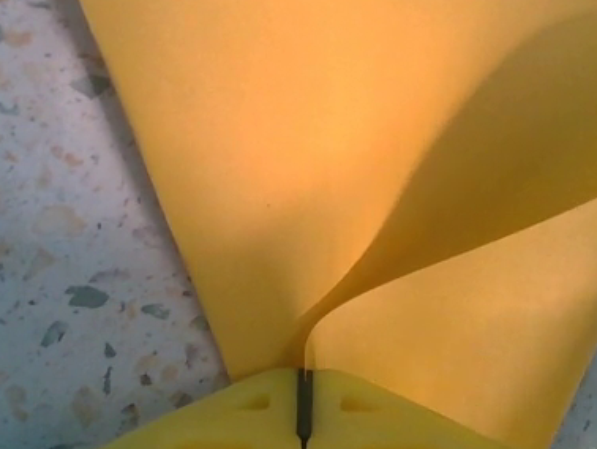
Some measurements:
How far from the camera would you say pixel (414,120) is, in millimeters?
98

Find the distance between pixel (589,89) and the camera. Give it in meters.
0.118

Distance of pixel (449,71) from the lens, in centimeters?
9.9

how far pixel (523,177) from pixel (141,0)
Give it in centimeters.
7.5

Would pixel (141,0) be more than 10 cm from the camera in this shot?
no

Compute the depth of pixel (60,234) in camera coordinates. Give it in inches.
3.0

